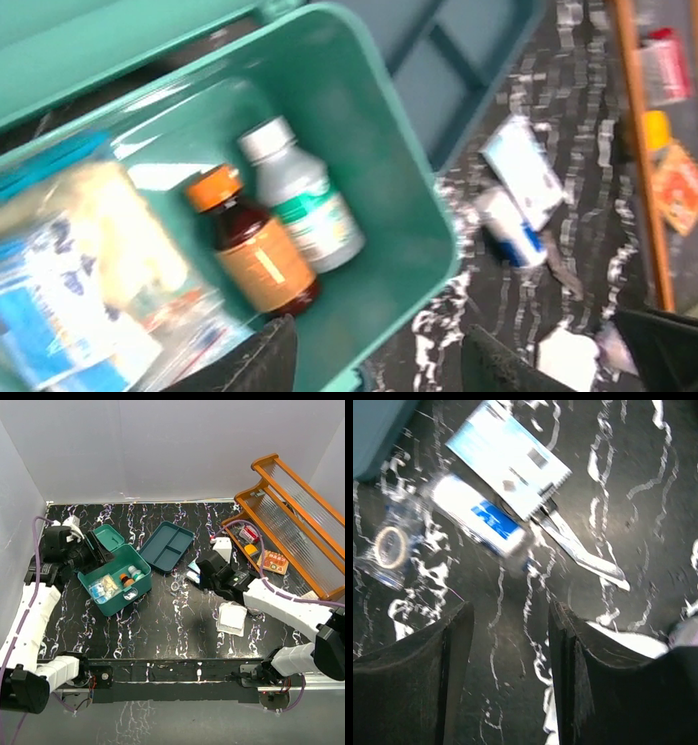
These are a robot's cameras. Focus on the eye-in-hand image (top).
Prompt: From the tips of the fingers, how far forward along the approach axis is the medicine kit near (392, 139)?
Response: 0.16 meters

